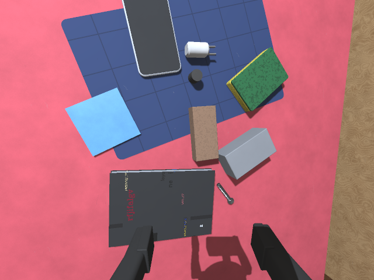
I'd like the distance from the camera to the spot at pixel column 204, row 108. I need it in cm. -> I'd estimate 33.0 cm.
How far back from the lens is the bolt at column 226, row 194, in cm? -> Somewhere near 37.8 cm.
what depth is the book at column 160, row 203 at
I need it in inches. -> Estimated at 13.1 in.
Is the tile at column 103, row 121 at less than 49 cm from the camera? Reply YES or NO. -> YES.
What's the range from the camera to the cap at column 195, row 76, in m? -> 0.325 m.
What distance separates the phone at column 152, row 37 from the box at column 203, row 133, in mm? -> That's roughly 188 mm.
